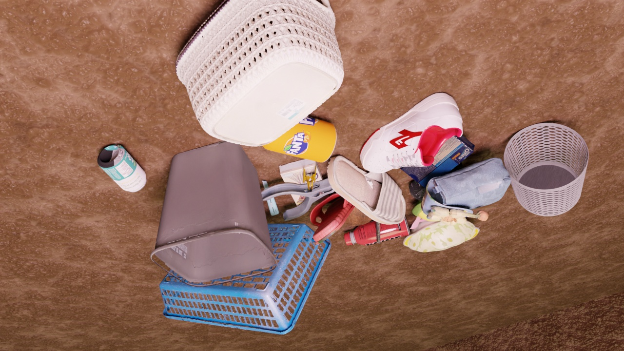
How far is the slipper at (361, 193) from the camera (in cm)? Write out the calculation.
Opposite edges: (330, 159), (405, 216)
Actual size parallel to the image plane: about 21.3 cm
Apparent size = sqrt((405 - 330)^2 + (216 - 159)^2) = 94 px
Focal length: about 450 px
Distance = focal length * actual size / apparent size = 450 * 21.3 / 94 = 102.0 cm
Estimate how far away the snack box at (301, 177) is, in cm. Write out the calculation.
Opposite edges: (281, 165), (301, 203)
Actual size parallel to the image plane: about 9.8 cm
Apparent size = sqrt((301 - 281)^2 + (203 - 165)^2) = 43 px
Distance = focal length * actual size / apparent size = 450 * 9.8 / 43 = 102.6 cm
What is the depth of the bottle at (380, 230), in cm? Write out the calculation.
Opposite edges: (344, 237), (408, 227)
Actual size parallel to the image plane: about 18.1 cm
Apparent size = sqrt((408 - 344)^2 + (237 - 227)^2) = 65 px
Distance = focal length * actual size / apparent size = 450 * 18.1 / 65 = 125.3 cm
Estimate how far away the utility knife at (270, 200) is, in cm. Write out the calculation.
Opposite edges: (264, 180), (275, 215)
Actual size parallel to the image plane: about 8.8 cm
Apparent size = sqrt((275 - 264)^2 + (215 - 180)^2) = 37 px
Distance = focal length * actual size / apparent size = 450 * 8.8 / 37 = 107.0 cm
